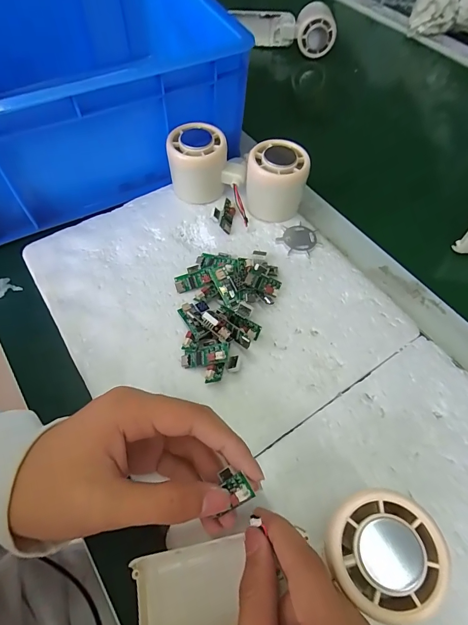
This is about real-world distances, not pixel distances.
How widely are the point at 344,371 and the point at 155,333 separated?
0.504ft

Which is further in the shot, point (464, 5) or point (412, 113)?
point (412, 113)

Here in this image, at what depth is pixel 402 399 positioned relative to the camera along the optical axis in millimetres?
271

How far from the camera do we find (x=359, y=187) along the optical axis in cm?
86.7

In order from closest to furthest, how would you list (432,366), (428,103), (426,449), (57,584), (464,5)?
(426,449) → (432,366) → (57,584) → (464,5) → (428,103)

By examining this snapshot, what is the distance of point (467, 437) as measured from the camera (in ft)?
0.845

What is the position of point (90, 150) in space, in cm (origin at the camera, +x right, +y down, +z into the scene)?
(-13.1, -14.8, 32.9)

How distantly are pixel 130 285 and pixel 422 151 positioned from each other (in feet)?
2.388

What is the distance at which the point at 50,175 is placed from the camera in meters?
0.330

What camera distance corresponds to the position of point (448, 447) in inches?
10.00

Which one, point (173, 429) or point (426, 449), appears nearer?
point (173, 429)

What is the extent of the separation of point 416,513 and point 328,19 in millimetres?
626

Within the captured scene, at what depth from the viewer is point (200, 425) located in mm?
196

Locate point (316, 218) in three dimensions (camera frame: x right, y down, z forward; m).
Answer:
(0.087, -0.098, 0.377)

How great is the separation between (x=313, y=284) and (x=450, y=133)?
622mm

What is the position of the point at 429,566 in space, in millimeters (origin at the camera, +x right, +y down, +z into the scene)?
(93, 120, 172)

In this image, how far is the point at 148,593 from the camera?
207mm

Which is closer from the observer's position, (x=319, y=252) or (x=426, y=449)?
(x=426, y=449)

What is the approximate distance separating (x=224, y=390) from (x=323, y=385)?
7.6cm

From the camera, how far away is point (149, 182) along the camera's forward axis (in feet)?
1.292

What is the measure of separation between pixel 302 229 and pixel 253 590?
281 millimetres

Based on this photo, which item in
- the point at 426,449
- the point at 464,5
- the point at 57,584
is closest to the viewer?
the point at 426,449

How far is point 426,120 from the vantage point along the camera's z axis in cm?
71.3
